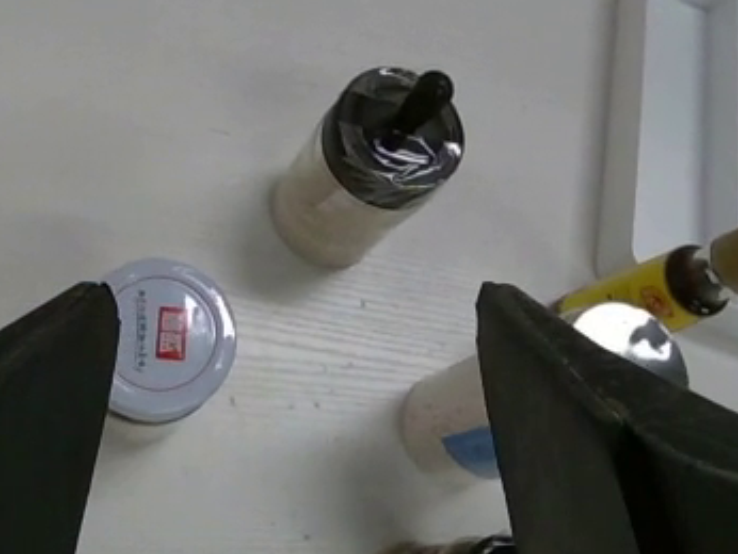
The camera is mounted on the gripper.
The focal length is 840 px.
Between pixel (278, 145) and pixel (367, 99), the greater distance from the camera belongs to pixel (278, 145).
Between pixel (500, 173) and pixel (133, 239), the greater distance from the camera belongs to pixel (500, 173).
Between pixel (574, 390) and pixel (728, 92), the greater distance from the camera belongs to pixel (728, 92).
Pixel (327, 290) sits 45.0 cm from the camera.
